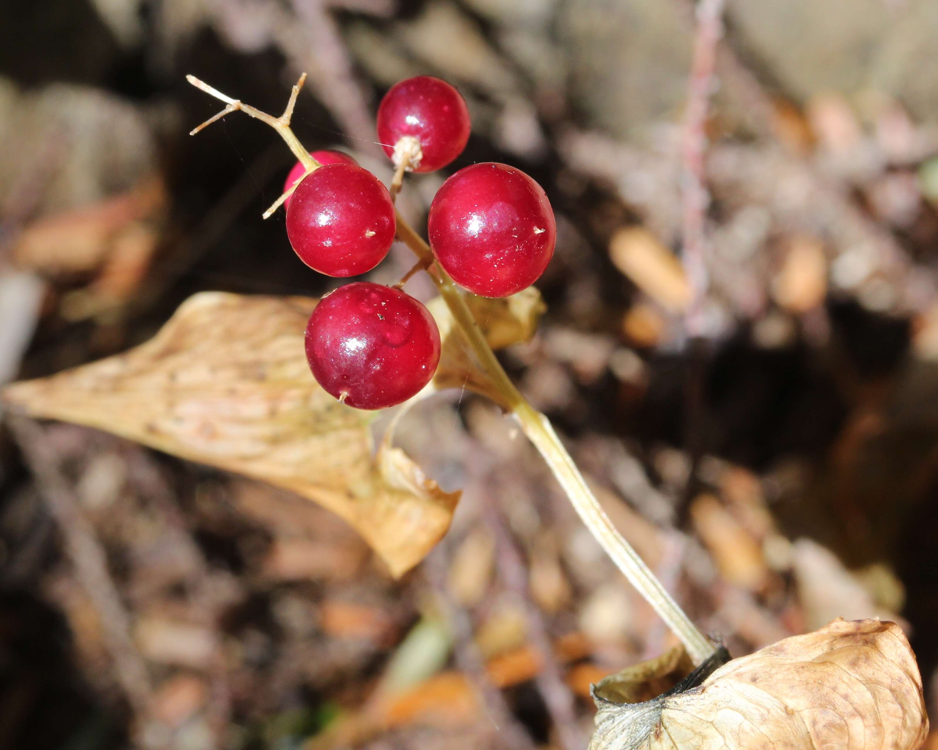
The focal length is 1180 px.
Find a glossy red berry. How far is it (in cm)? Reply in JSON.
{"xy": [492, 229], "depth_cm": 5.4}
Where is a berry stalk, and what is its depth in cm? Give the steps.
Pixel: (510, 402)
Endpoints: (196, 79), (712, 651)
Apparent size = √((712 - 196)² + (651 - 79)²) = 770 px
Physical size ≈ 3.9 cm
Depth = focal length · physical size / apparent size = 1180 · 3.9 / 770 = 6.0 cm
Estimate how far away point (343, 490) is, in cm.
7.0
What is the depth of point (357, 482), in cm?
7.0
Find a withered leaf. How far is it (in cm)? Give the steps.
Pixel: (273, 409)
Endpoints: (10, 386), (457, 495)
Apparent size = √((457 - 10)² + (495 - 386)²) = 460 px
Physical size ≈ 2.8 cm
Depth = focal length · physical size / apparent size = 1180 · 2.8 / 460 = 7.2 cm
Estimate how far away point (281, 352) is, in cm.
7.0
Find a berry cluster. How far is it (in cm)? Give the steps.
Pixel: (363, 231)
Endpoints: (335, 394), (464, 101)
Apparent size = √((464 - 335)² + (394 - 101)²) = 320 px
Physical size ≈ 1.5 cm
Depth = focal length · physical size / apparent size = 1180 · 1.5 / 320 = 5.5 cm
